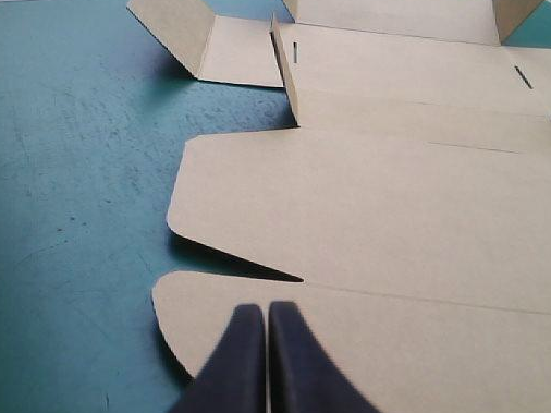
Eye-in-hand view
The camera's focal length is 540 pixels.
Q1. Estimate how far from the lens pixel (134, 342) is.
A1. I'd estimate 0.314 m.

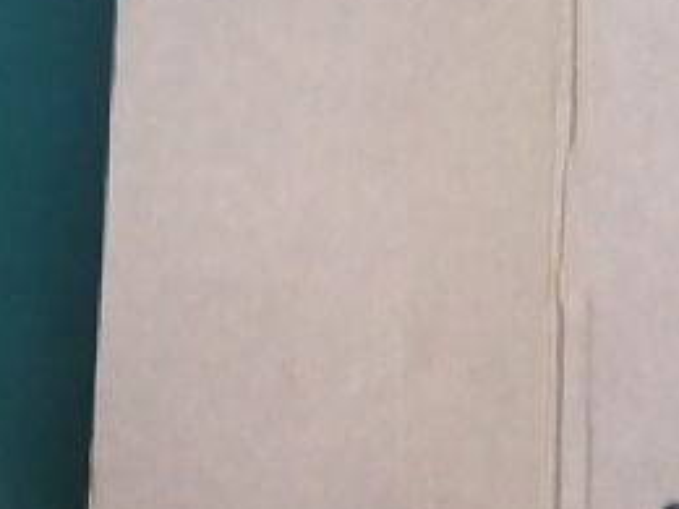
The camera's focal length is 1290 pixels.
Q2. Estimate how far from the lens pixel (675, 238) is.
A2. I'd estimate 0.278 m.

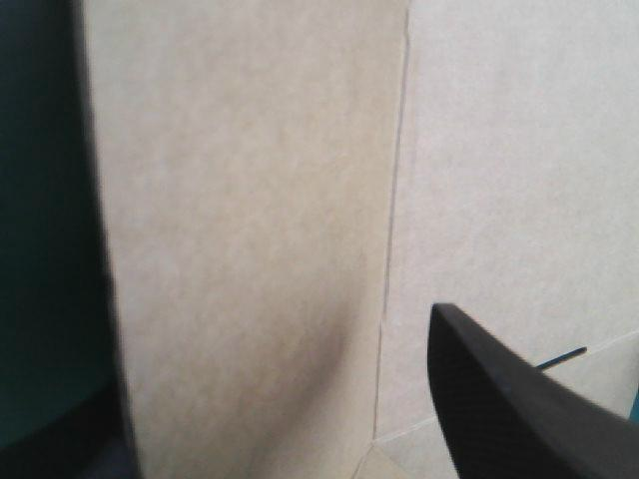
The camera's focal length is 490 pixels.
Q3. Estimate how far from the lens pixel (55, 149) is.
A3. I'd estimate 0.105 m.

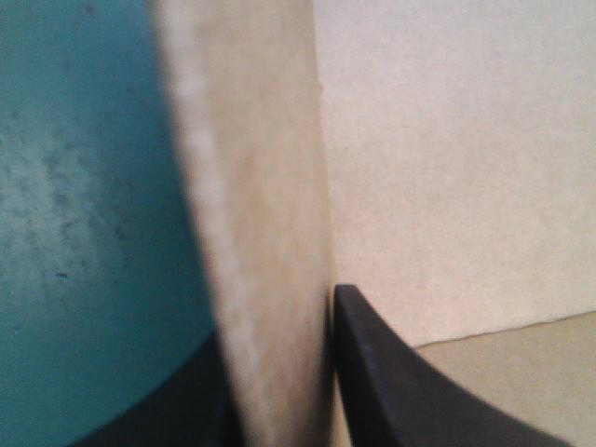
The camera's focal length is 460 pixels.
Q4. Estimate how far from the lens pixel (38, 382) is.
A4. I'd estimate 0.181 m.

